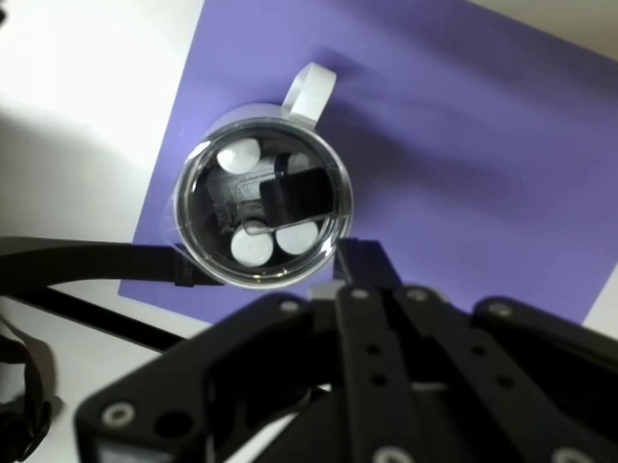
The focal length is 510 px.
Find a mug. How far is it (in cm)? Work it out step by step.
Pixel: (261, 189)
Edges: (174, 192), (344, 168)
Size in pixels = sqrt((344 - 174)^2 + (192 - 168)^2) = 172 px
Actual size ≈ 8.2 cm
Distance from the camera = focal length * actual size / size in pixels = 510 * 8.2 / 172 = 24.3 cm
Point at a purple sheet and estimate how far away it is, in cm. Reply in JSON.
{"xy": [504, 137], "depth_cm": 33.4}
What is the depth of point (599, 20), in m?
0.313
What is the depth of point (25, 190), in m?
0.341
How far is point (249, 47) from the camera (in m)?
0.315
